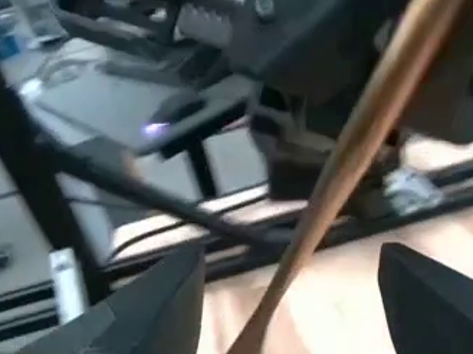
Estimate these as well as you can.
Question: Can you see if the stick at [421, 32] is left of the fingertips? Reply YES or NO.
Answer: NO

